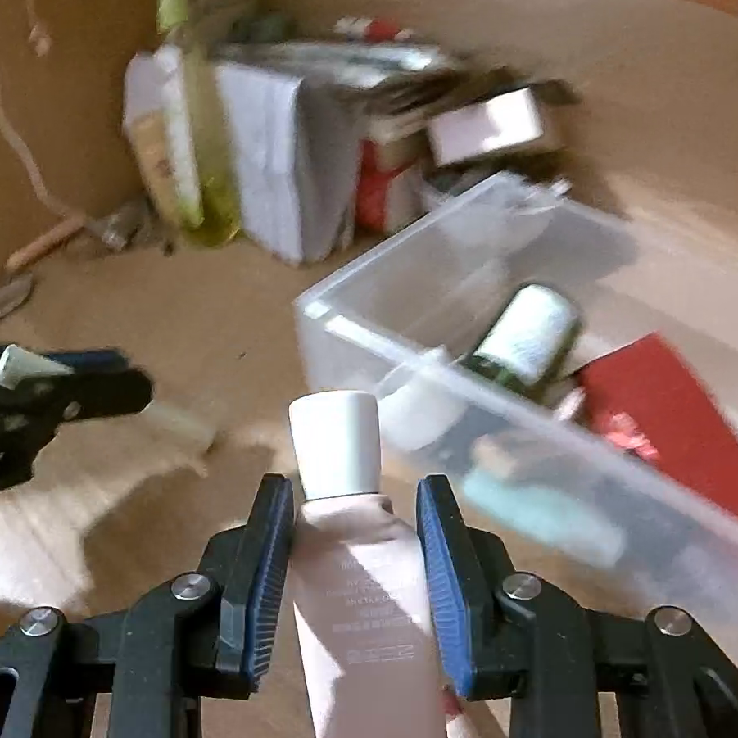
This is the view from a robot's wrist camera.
> Determine the physical width of the white cap located at column 333, row 427.
0.8 inches
> Which object lies further away from the lens, the white tube located at column 356, row 560 or the green bottle located at column 533, row 335?
the green bottle
> Work out whether the red box located at column 647, row 405 or the white cap located at column 333, row 427 is the more distant one.
the red box
